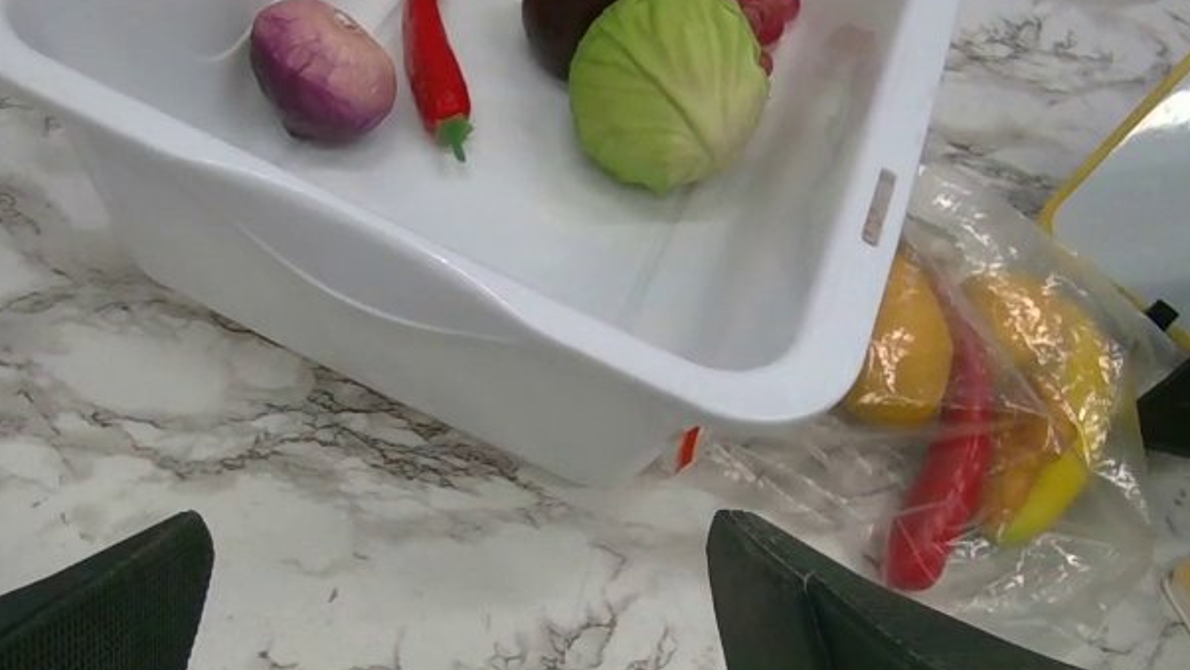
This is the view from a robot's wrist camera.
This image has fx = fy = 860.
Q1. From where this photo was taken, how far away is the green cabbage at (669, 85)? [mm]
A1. 402 millimetres.

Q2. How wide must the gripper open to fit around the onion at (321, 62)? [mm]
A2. 57 millimetres.

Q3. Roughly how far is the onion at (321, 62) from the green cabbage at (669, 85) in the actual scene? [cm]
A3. 16.3 centimetres.

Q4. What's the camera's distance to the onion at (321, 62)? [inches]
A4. 15.6 inches.

